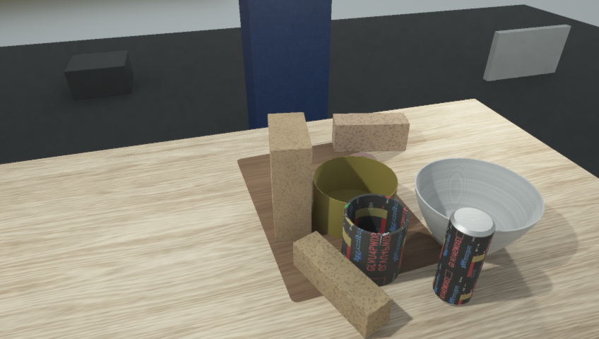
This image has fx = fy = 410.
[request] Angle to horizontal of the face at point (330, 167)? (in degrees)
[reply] 90
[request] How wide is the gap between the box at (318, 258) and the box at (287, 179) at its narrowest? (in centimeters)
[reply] 3.0
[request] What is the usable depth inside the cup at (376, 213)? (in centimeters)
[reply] 9.5
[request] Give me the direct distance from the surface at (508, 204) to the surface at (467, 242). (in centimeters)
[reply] 22.5
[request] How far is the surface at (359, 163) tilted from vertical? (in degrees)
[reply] 0
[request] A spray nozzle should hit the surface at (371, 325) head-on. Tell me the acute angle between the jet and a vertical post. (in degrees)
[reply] 90
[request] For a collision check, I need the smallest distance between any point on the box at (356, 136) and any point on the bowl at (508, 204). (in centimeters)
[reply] 17.7
